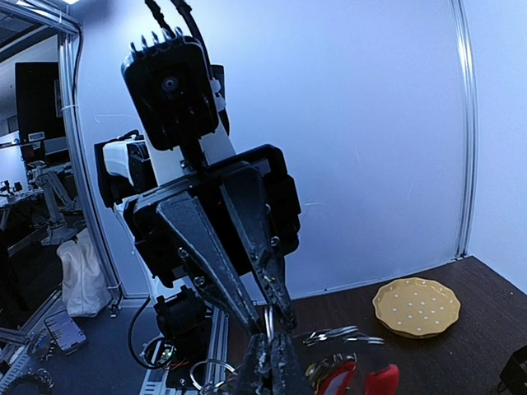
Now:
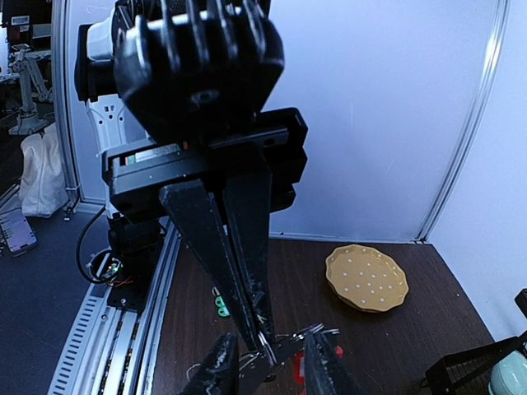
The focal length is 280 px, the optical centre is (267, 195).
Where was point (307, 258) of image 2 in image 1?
[354, 305]
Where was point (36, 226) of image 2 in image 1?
[84, 326]
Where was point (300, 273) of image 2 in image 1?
[350, 321]
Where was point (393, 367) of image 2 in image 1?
[465, 382]
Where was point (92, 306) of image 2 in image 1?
[152, 390]
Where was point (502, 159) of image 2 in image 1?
[509, 147]
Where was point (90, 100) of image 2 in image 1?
[116, 203]
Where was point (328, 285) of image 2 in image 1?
[380, 324]
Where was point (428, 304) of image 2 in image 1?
[484, 312]
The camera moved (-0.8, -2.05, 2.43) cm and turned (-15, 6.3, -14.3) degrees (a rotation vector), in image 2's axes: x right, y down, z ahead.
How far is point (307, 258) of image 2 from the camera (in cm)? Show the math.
Match in image 1: (354, 305)
Lens distortion: too large to triangulate
Depth by eye ~ 61.5 cm
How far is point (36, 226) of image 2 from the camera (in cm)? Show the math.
Match in image 1: (84, 326)
Lens distortion: too large to triangulate
Depth by eye ~ 51.8 cm
